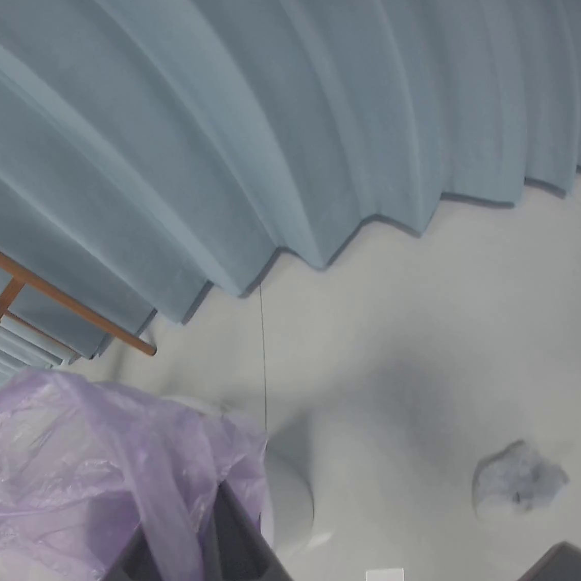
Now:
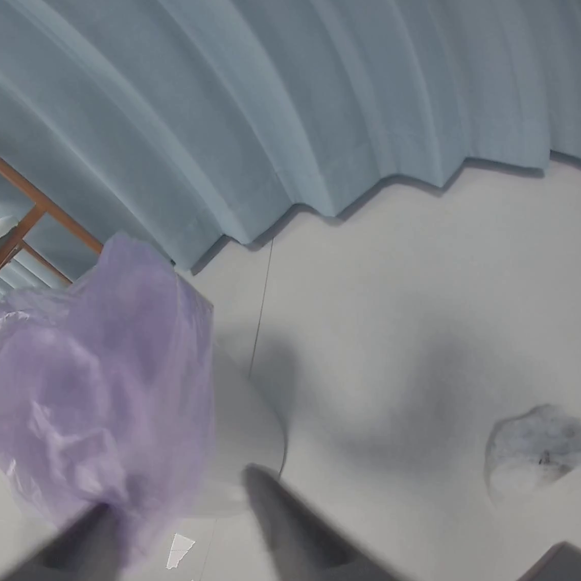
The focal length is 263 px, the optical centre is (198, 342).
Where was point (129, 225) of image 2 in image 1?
[110, 279]
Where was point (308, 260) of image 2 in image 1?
[301, 311]
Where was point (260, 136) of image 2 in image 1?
[244, 188]
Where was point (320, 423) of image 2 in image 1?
[337, 473]
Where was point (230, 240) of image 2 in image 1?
[215, 286]
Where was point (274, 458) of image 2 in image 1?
[306, 510]
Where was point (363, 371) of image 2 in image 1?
[367, 425]
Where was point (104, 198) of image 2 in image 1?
[81, 255]
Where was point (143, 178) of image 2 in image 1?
[125, 238]
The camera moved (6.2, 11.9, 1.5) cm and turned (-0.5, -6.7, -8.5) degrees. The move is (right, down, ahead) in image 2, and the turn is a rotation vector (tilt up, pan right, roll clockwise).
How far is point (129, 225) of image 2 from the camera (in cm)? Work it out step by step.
Same point in image 1: (110, 279)
Lens distortion: too large to triangulate
Estimated depth ≈ 66.8 cm
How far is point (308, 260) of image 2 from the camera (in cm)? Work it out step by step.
Same point in image 1: (301, 311)
Lens distortion: too large to triangulate
Estimated depth ≈ 44.1 cm
